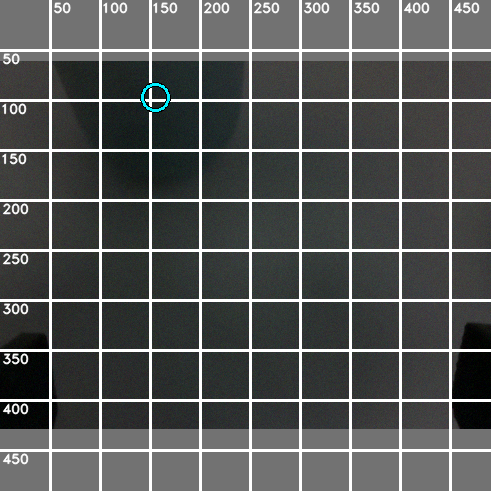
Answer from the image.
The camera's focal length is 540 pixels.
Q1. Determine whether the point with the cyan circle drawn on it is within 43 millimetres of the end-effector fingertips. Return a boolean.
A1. false

